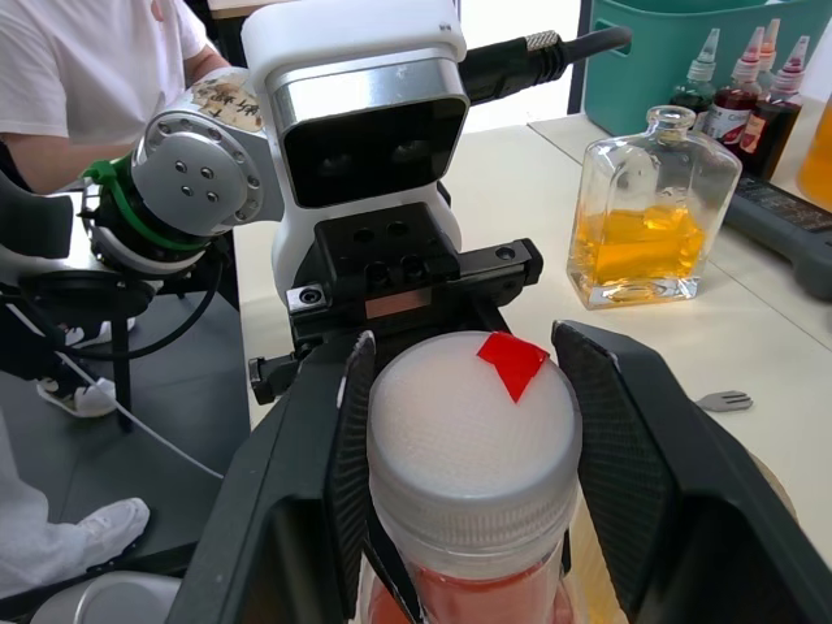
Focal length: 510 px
- grip width for the cap at pixel (469, 423): 0.033 metres.
